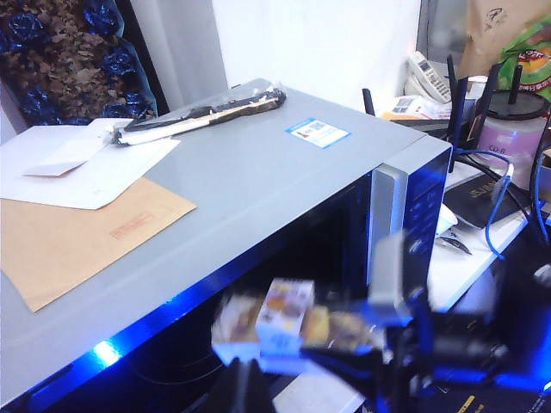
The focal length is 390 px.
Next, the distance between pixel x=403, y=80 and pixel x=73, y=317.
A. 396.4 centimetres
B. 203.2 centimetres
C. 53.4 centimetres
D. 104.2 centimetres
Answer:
D. 104.2 centimetres
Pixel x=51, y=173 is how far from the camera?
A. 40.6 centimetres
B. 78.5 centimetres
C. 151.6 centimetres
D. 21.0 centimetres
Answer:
A. 40.6 centimetres
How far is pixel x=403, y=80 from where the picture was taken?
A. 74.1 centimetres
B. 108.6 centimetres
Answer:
B. 108.6 centimetres
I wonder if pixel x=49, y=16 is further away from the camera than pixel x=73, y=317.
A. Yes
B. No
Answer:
A. Yes
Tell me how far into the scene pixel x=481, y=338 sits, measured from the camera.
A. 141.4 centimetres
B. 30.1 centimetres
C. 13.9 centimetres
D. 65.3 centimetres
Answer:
B. 30.1 centimetres
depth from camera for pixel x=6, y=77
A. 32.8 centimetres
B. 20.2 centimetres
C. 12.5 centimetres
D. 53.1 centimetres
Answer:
D. 53.1 centimetres
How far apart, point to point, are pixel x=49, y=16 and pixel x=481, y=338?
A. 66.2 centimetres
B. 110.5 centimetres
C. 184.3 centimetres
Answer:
A. 66.2 centimetres
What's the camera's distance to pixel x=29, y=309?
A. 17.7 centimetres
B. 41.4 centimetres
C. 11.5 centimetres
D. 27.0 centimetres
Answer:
D. 27.0 centimetres
